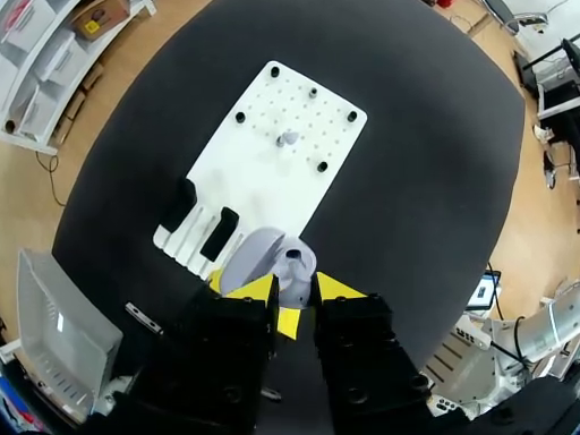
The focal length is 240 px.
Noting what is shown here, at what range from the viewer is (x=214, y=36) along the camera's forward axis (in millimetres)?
279

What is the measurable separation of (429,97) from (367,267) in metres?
0.28

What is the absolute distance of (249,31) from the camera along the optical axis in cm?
28.2

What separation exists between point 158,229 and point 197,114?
16.1 cm

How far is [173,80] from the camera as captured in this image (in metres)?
0.28

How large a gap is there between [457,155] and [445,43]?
24.2cm

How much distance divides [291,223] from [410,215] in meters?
0.17

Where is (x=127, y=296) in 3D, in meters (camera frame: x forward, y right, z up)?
(0.289, -0.246, -0.127)

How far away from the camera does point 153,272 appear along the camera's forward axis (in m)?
0.29

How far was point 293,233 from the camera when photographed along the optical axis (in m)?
0.29

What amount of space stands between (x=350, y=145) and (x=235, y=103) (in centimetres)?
16.3

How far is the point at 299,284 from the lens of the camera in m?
0.11

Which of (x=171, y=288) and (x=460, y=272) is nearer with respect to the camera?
(x=171, y=288)

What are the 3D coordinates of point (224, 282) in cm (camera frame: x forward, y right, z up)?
(12.1, -3.4, -3.5)

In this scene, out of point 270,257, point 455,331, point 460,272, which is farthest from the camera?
point 455,331

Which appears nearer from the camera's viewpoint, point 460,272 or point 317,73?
point 317,73

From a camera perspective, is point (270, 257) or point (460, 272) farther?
point (460, 272)

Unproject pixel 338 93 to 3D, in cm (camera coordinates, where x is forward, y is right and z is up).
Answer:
(29.2, 6.5, 16.9)

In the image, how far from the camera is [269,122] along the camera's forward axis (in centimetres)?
28.4

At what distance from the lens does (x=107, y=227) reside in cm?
28.4

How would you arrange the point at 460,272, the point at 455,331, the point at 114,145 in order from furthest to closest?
the point at 455,331 > the point at 460,272 > the point at 114,145

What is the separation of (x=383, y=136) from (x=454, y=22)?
1.93m

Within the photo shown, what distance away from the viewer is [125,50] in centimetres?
95.5
